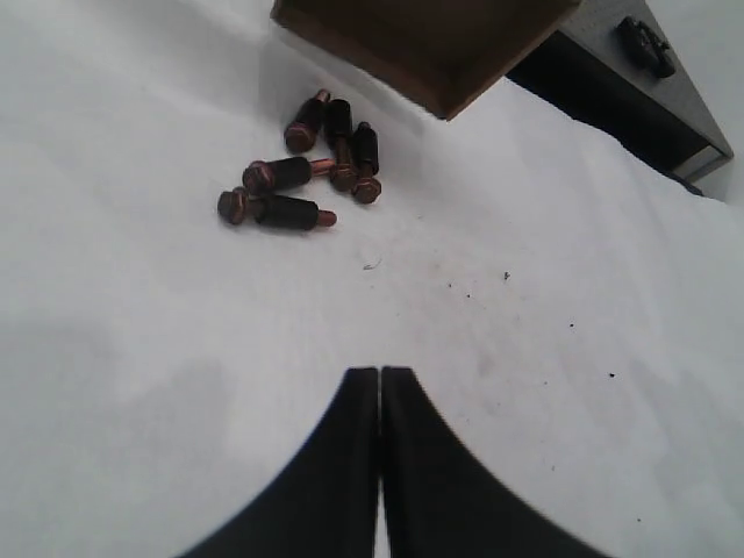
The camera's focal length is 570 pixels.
- Estimate depth: the cardboard box at (440, 51). Use a full sentence.
- The cardboard box at (440, 51) sits 16.8 inches from the camera.
- To pick up the copper-coloured bolt at (264, 179), how wide is it across? Use a full sentence.
- The real width of the copper-coloured bolt at (264, 179) is roughly 0.7 inches.
- What is the distance between the camera and the copper-coloured bolt at (264, 179)? Use a full sentence.
- Relative to the camera, the copper-coloured bolt at (264, 179) sits at a depth of 12.3 inches.
